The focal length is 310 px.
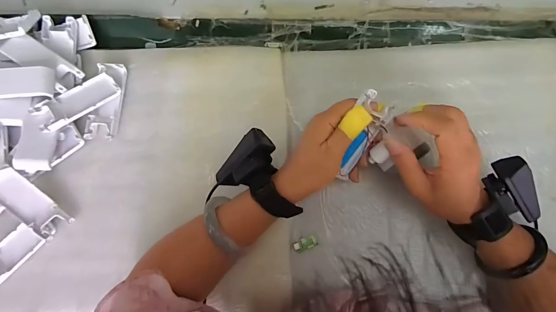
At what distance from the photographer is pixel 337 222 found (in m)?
0.378

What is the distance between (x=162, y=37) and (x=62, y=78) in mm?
142

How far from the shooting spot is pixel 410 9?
0.403 metres

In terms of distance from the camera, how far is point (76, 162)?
425 mm

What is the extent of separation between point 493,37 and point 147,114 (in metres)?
0.471

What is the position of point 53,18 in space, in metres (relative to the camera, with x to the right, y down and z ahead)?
(-0.304, -0.189, 0.440)

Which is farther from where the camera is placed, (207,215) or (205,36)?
(205,36)

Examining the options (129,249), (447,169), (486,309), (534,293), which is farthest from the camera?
(129,249)

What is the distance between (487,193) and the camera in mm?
308

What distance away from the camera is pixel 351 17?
1.353 feet

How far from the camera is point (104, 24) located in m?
0.455

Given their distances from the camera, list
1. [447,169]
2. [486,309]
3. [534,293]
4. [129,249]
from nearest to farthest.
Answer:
[447,169]
[534,293]
[486,309]
[129,249]

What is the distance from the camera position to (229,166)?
337mm

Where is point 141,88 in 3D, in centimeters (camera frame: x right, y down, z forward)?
(-18.2, -9.2, 42.7)

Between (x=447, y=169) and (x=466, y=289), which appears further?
(x=466, y=289)

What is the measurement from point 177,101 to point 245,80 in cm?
9.3

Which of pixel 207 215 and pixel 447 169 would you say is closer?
pixel 447 169

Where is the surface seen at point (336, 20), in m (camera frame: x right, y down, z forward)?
(0.081, -0.188, 0.414)

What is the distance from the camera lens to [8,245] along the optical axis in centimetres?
42.0

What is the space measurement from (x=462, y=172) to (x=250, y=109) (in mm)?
257

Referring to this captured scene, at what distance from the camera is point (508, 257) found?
0.303 m

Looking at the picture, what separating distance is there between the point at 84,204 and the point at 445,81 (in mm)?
494

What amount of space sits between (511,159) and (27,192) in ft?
1.817
